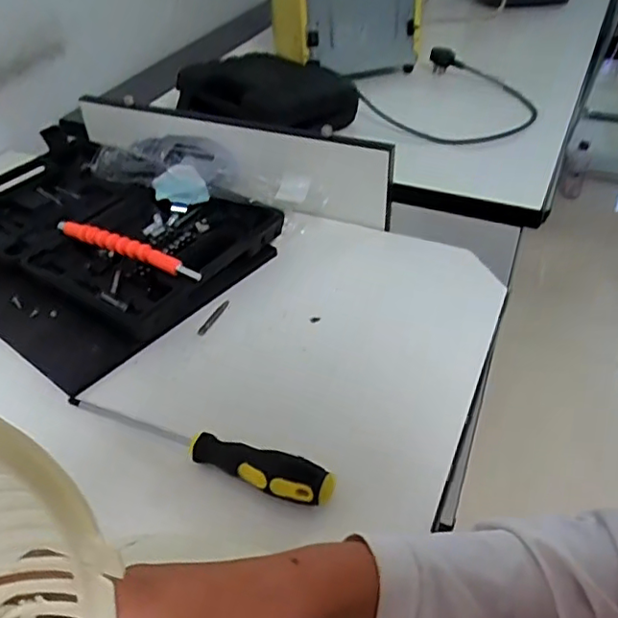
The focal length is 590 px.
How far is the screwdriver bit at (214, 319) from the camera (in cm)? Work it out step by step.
Edge pixels: (228, 300), (198, 335)
Real span parallel to the image plane ≈ 4.2 cm
Span in the image = √((228 − 198)² + (335 − 300)²) = 46 px
Distance = focal length × real span / span in the image = 590 × 4.2 / 46 = 53.9 cm
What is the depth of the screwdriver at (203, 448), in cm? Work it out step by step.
Edge pixels: (73, 405), (332, 473)
Real span parallel to the image plane ≈ 19.4 cm
Span in the image = √((332 − 73)² + (473 − 405)²) = 268 px
Distance = focal length × real span / span in the image = 590 × 19.4 / 268 = 42.7 cm
